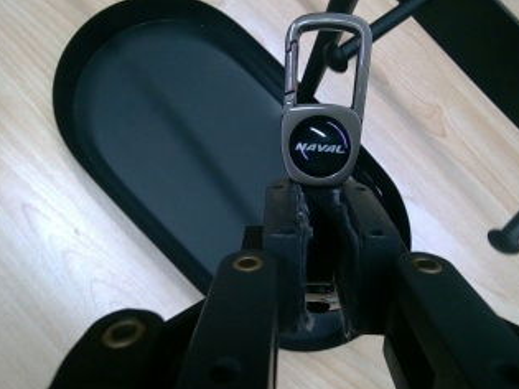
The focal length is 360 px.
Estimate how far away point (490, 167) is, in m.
0.310
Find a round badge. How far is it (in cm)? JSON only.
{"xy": [318, 142], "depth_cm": 9.1}
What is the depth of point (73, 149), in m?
0.255
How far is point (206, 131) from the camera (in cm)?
28.0
